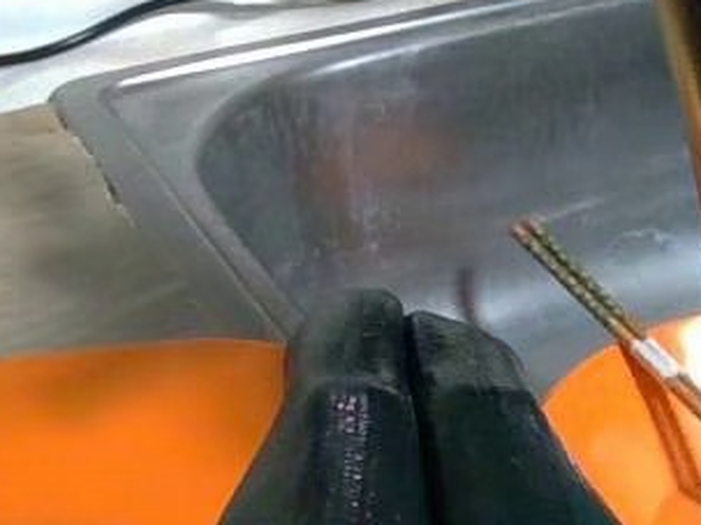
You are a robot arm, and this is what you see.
Looking at this photo, what's the depth of the point at (399,42)?
(a) 979mm
(b) 464mm
-> b
Looking at this photo, what's the depth of the point at (371,493)?
(a) 106mm
(b) 40mm
(c) 174mm
(d) 65mm
-> d
Looking at this photo, what's the depth of the point at (156,186)?
(a) 159mm
(b) 331mm
(c) 76mm
-> b
Looking at this photo, what's the depth of the point at (565,477)?
(a) 349mm
(b) 205mm
(c) 120mm
(d) 70mm
-> d
Looking at this photo, what's the depth of the point at (445,512)?
(a) 66mm
(b) 136mm
(c) 32mm
(d) 278mm
-> a
Looking at this photo, what's the depth of the point at (102,188)?
(a) 325mm
(b) 148mm
-> a
